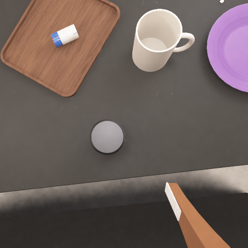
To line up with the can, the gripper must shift right.
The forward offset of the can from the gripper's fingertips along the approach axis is 238 millimeters.
